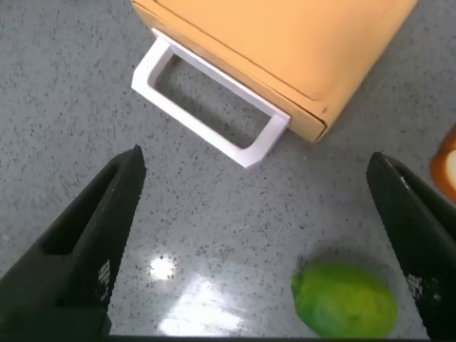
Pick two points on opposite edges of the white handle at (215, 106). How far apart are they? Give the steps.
Physical size ≈ 14.5 cm
Endpoints: (143, 58), (272, 145)
Size in pixels = √((272 − 143)² + (145 − 58)²) = 156 px
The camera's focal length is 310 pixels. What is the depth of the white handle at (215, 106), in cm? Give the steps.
Distance from the camera = focal length × physical size / size in pixels = 310 × 14.5 / 156 = 28.8 cm
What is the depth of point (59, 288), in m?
0.060
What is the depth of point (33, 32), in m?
0.352
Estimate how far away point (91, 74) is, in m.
0.339
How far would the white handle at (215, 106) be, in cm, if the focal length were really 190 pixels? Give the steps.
Distance from the camera = focal length × physical size / size in pixels = 190 × 14.5 / 156 = 17.7 cm
